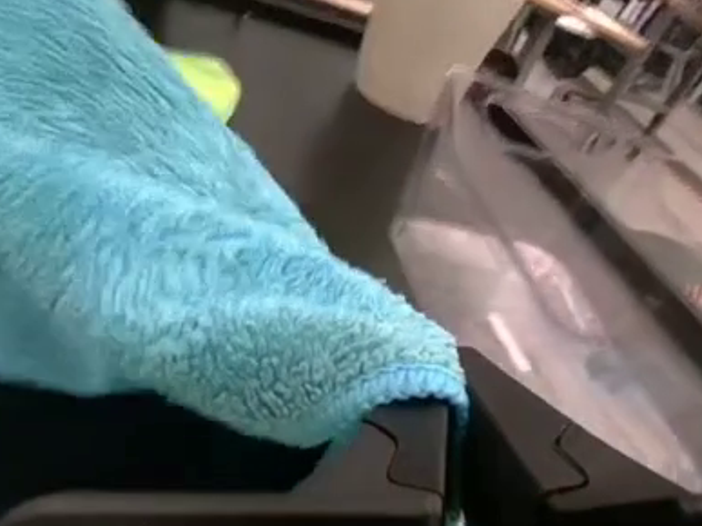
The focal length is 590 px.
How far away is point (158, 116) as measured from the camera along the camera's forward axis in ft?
0.502

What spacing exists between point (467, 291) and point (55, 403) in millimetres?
235

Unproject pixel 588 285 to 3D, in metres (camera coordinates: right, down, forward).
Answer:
(0.182, 0.017, 0.438)

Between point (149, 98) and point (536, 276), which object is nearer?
point (149, 98)

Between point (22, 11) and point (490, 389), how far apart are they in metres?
0.144

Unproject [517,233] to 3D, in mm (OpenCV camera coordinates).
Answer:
(132, -24, 455)

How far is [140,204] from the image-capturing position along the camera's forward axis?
135 mm

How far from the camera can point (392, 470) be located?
0.062 metres

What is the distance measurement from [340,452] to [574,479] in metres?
0.025

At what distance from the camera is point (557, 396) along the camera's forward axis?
0.322 meters

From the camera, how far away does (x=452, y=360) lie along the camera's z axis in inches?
3.78

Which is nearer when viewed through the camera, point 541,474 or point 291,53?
point 541,474

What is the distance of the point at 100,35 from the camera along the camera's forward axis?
0.497 ft

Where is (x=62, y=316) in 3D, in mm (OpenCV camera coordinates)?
(-65, 12, 136)

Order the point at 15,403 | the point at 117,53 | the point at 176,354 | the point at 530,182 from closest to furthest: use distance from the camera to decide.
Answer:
the point at 176,354
the point at 117,53
the point at 15,403
the point at 530,182

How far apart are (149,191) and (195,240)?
0.067 feet

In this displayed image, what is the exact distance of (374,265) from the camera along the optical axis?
348 millimetres

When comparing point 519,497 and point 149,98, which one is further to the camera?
point 149,98

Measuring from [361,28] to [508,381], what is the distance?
62.0 centimetres

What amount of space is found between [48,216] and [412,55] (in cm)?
42.2

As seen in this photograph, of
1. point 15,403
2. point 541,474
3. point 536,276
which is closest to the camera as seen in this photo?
point 541,474

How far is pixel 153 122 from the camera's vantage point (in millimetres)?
152

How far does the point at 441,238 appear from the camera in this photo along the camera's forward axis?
400 mm
